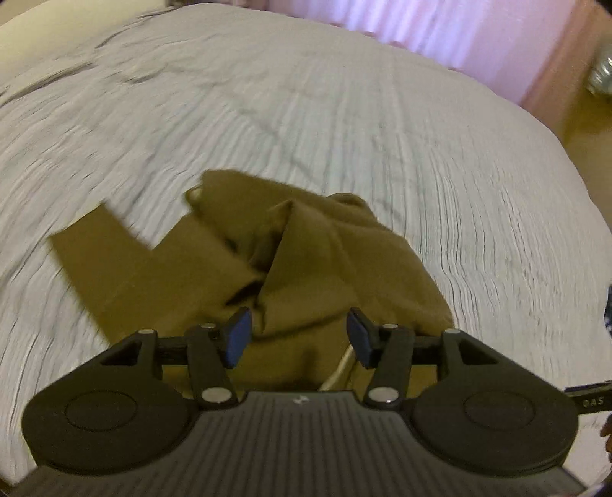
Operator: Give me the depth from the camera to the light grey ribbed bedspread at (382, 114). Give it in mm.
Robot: 545
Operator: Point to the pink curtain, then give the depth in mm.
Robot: (439, 34), 1232 mm
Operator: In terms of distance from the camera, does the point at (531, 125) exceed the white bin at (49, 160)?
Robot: Not in frame
